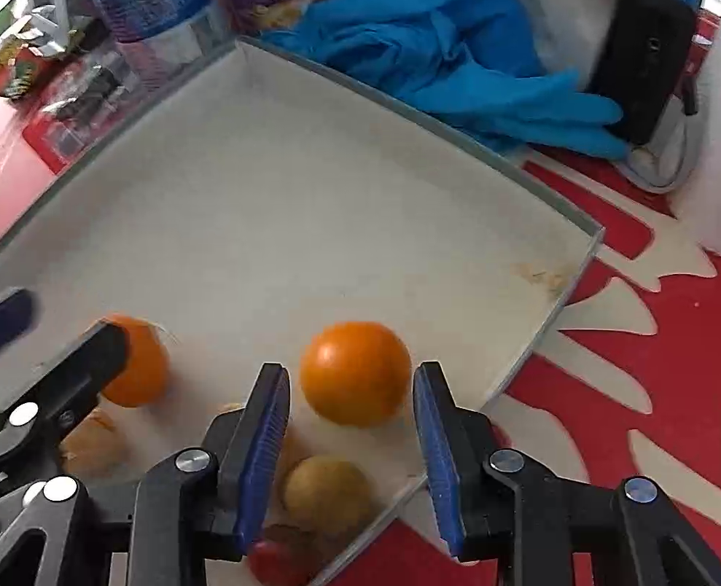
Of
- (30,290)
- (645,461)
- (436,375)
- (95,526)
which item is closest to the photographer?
(95,526)

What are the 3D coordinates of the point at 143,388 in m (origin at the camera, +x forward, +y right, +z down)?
(0.143, -0.076, 0.035)

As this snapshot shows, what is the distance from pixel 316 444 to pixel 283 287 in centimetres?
6.4

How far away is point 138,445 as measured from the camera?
155 mm

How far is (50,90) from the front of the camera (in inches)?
9.93

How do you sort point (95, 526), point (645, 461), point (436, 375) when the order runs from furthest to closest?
point (645, 461) → point (436, 375) → point (95, 526)

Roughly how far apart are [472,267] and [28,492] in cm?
16.1

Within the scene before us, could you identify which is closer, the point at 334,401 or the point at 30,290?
the point at 334,401

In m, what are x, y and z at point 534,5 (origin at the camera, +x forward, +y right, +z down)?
(0.163, 0.081, -0.129)

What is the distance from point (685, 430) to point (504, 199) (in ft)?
0.384

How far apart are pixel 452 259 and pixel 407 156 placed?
0.164 feet

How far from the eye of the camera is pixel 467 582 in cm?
12.6

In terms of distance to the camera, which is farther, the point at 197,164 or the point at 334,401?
the point at 197,164

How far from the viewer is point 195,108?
21.7 cm

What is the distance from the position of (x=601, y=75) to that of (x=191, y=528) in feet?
0.749

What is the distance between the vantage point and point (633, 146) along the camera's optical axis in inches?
7.26

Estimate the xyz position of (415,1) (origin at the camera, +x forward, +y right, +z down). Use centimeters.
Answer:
(17.6, 2.7, -13.4)

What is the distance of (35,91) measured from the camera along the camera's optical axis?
11.69 inches

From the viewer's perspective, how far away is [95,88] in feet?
0.779

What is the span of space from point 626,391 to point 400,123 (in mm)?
140

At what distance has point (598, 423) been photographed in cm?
14.3

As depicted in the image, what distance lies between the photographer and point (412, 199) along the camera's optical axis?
0.618ft

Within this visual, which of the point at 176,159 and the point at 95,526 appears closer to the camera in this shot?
the point at 95,526
